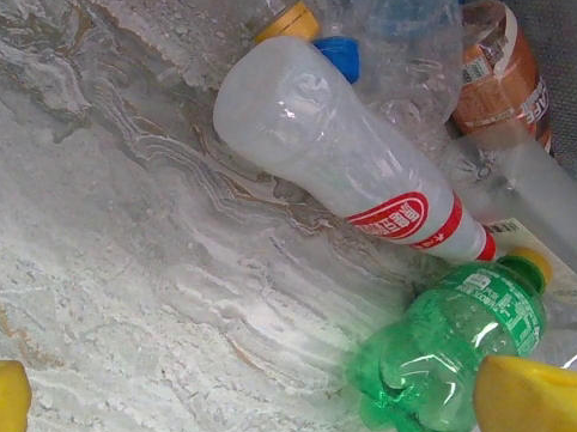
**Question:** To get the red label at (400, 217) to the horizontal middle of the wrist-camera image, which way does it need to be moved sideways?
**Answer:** Left.

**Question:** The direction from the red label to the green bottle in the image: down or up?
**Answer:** Down.

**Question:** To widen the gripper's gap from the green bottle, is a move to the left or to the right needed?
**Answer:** Left.

